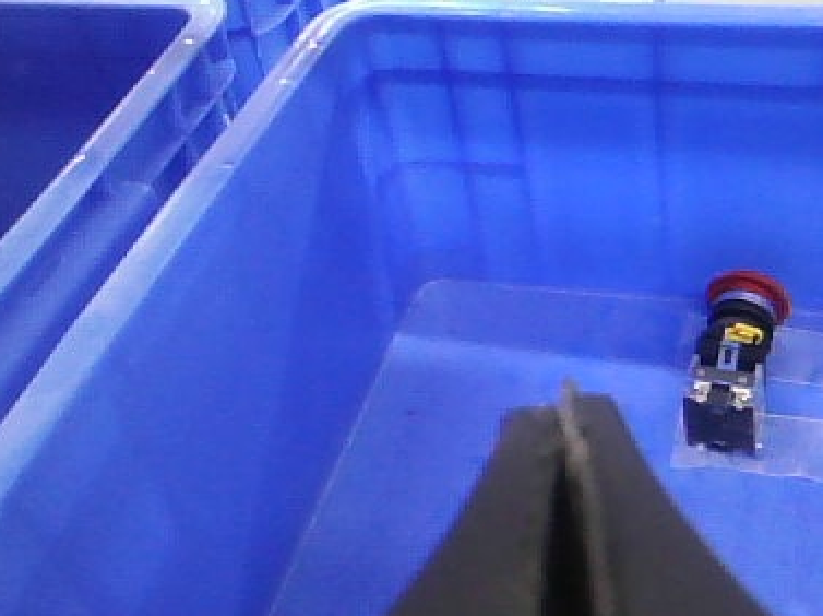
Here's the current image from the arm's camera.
Along the gripper's forward direction, how far do the fingertips have left to the blue bin located at [496, 197]? Answer in a sentence.
Projected onto the approach axis, the distance from the fingertips to the blue bin located at [496, 197] comes to 377 mm.

how much do we shift the wrist sideways to center the fingers on the blue bin located at [496, 197]
Answer in a sentence.
Lining my fingers up with the blue bin located at [496, 197] takes a sideways move of 27 mm to the left.

